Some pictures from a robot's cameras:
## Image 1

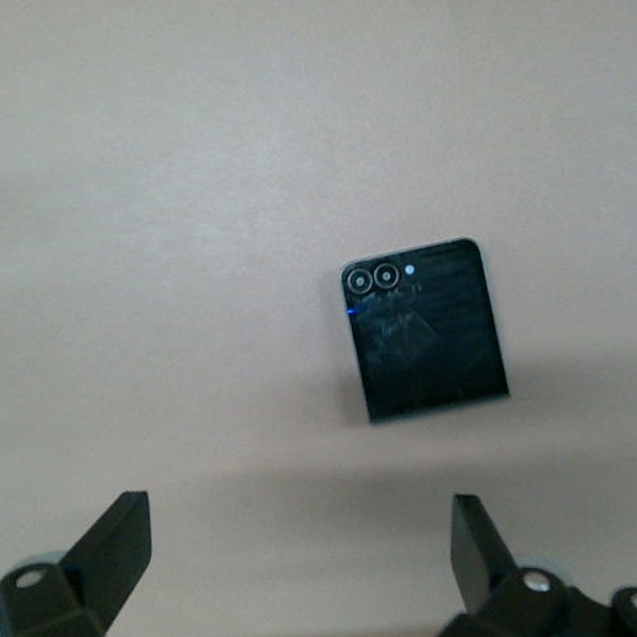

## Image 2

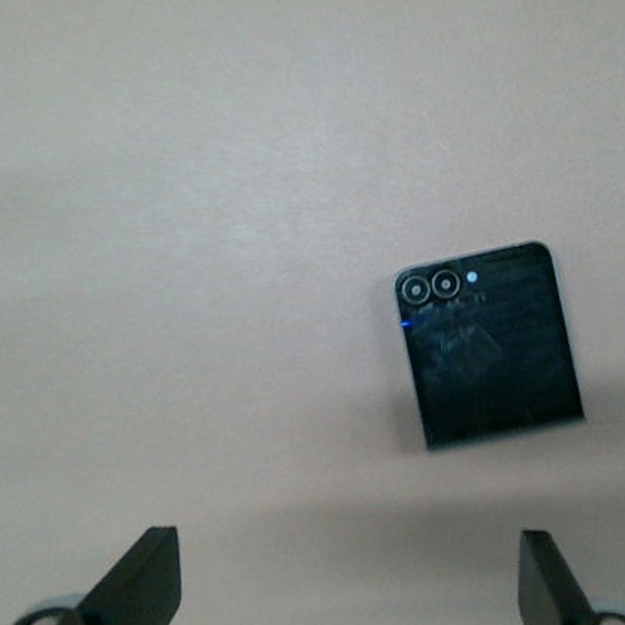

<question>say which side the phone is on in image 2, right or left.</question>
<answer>Right.</answer>
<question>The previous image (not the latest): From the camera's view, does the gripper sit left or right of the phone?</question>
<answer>Left.</answer>
